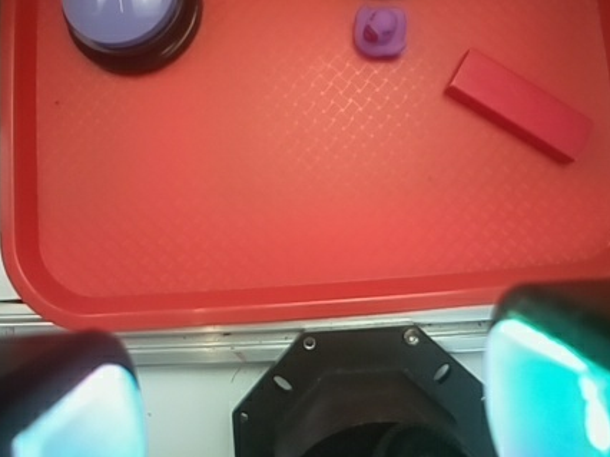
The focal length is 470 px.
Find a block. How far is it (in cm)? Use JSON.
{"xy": [519, 103], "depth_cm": 29.3}
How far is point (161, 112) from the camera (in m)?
0.303
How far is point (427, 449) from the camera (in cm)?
20.6
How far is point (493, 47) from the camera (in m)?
0.308
